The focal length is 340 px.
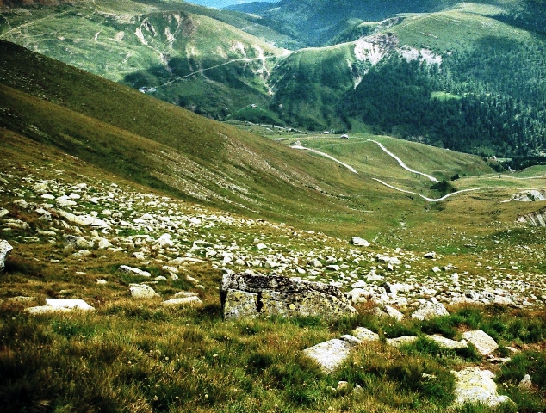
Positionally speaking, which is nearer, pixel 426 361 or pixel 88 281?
pixel 426 361

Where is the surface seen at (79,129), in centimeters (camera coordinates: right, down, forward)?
(-3735, -1489, 6594)

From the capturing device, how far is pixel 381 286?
2247 centimetres

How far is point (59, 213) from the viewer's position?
22.1 meters

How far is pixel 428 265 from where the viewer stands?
1364 inches

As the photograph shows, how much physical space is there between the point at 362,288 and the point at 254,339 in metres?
14.9

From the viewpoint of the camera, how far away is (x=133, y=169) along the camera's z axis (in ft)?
205

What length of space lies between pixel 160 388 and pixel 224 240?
24.3 metres

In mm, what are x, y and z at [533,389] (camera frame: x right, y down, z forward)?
(5715, 4015, 7488)

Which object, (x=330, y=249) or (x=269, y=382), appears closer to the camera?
(x=269, y=382)

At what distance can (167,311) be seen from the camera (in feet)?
33.0

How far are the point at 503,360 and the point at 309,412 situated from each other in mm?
6380

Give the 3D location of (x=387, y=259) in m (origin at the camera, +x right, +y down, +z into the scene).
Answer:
(11.23, 5.21, 33.59)

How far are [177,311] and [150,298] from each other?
2.65m

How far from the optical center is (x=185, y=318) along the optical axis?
9.70 metres

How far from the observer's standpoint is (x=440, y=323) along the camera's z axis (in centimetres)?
1085

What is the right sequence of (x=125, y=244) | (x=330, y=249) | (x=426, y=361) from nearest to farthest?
(x=426, y=361) → (x=125, y=244) → (x=330, y=249)

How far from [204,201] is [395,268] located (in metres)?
40.5

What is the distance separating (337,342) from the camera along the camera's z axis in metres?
8.48

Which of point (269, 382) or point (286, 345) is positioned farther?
point (286, 345)

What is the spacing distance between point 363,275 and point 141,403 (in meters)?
23.4

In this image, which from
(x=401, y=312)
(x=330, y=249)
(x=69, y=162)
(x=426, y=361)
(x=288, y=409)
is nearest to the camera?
(x=288, y=409)

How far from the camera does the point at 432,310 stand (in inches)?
503
